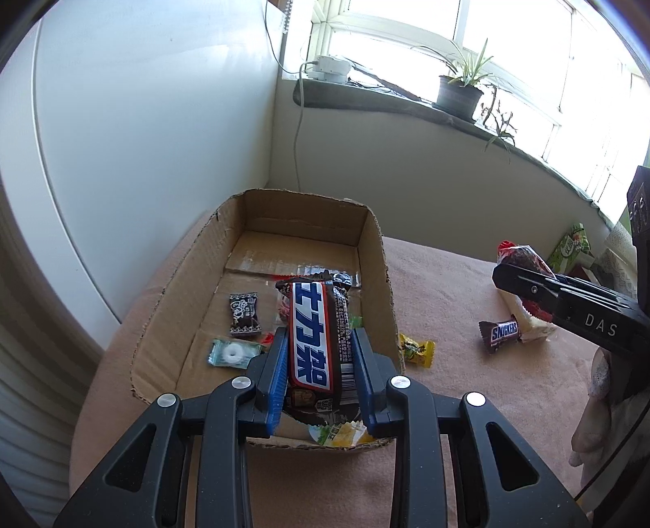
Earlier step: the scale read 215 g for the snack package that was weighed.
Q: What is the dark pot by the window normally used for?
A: It is used to hold soil and grow a plant.
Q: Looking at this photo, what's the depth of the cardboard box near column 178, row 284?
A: 179 mm
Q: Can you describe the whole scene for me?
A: A black gripper with blue pads is reaching toward packaged snacks in an open box. The box rests on a pinkish cloth-covered surface with more wrapped sweets around it. Behind it are a bright window and a sill with a plant, and a gloved hand and another black device are at the right.
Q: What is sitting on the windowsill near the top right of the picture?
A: A potted plant
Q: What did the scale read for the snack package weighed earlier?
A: 215 g
